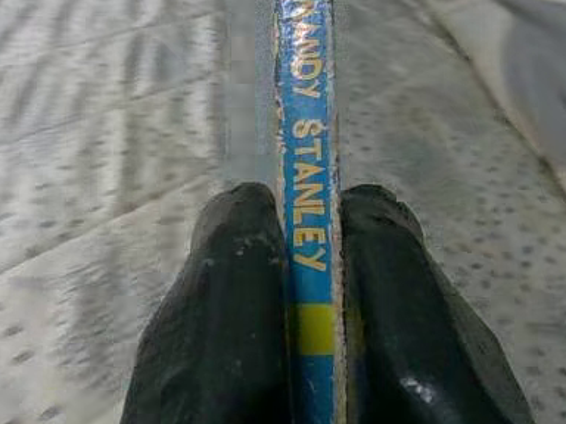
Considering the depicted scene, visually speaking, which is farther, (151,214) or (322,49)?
(151,214)

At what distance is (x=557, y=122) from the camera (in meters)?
0.494

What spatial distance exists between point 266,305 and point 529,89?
0.526 metres

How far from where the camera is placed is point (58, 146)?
1.326 ft

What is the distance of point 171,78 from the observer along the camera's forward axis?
1.645ft

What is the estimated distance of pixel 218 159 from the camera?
0.430 meters

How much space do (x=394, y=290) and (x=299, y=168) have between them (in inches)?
0.87

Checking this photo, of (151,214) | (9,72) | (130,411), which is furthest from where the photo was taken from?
(9,72)

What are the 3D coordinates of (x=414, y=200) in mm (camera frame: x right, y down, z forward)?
(96, -8, 445)

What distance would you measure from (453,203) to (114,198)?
0.808 feet

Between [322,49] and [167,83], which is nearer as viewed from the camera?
[322,49]

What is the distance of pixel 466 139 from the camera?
53.7 centimetres

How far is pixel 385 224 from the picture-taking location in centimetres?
7.8

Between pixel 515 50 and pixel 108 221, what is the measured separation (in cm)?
40.2

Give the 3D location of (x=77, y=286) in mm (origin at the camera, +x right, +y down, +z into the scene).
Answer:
(-111, 40, 322)

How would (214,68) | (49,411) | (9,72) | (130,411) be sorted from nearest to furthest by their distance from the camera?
(130,411) < (49,411) < (9,72) < (214,68)

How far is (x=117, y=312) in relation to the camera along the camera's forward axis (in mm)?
314

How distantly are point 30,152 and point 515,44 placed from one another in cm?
42.9

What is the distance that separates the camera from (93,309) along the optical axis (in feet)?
1.027

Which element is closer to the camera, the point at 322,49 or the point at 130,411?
the point at 130,411

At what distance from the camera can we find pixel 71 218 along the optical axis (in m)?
0.357

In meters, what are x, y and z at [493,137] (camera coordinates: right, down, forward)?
(0.191, -0.068, 0.552)

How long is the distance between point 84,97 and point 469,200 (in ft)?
1.003
